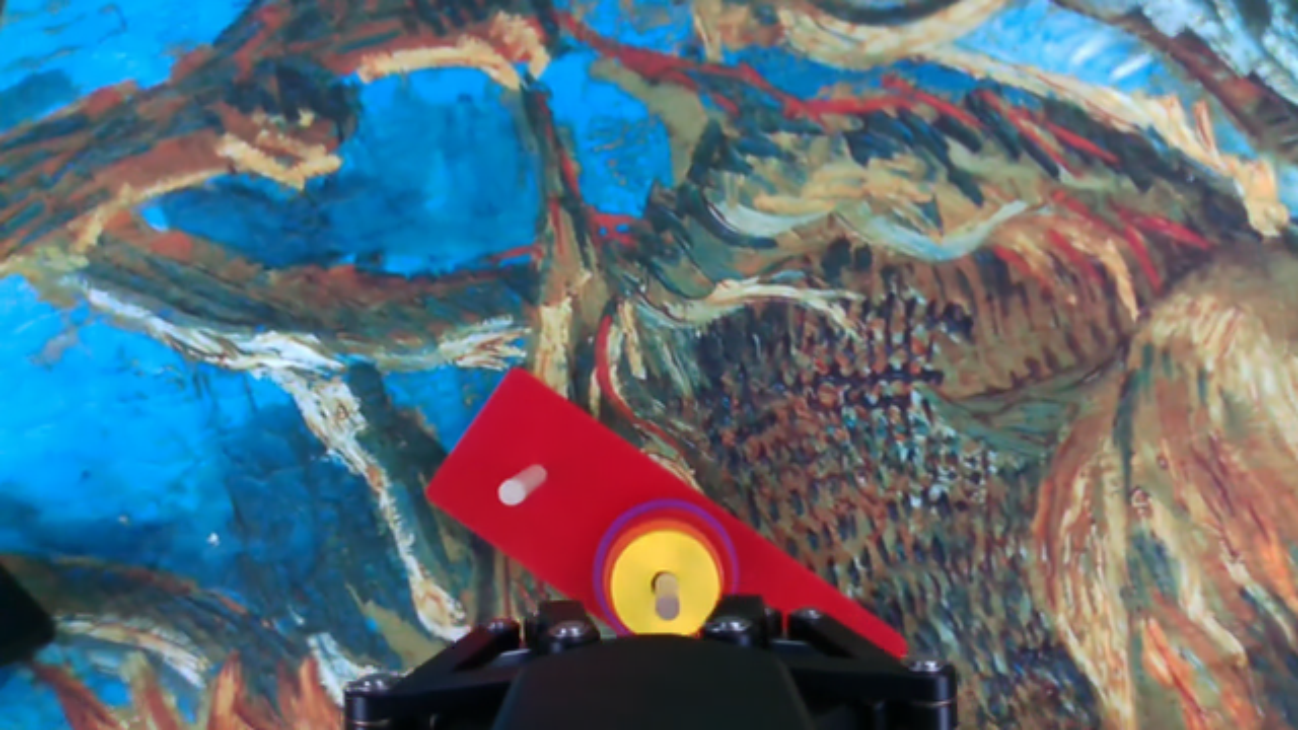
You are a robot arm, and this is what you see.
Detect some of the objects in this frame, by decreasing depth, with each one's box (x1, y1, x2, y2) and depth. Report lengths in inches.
1. red peg board: [426, 369, 907, 657]; 13.5 in
2. yellow ring: [608, 529, 722, 635]; 12.3 in

